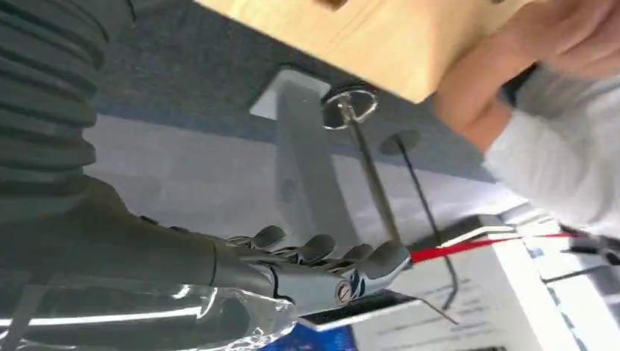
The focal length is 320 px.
Is it the case that the spot at pixel (x=116, y=69) is closer to the camera than the spot at pixel (x=345, y=101)?
=> Yes
how far past the spot at pixel (x=355, y=25) is the spot at pixel (x=519, y=331), depth-wise
I need it in feet. Roughly is fine.
=> 10 feet
Quick one: the spot at pixel (x=184, y=122) or the spot at pixel (x=193, y=22), which is farther out from the camera?
=> The spot at pixel (x=184, y=122)
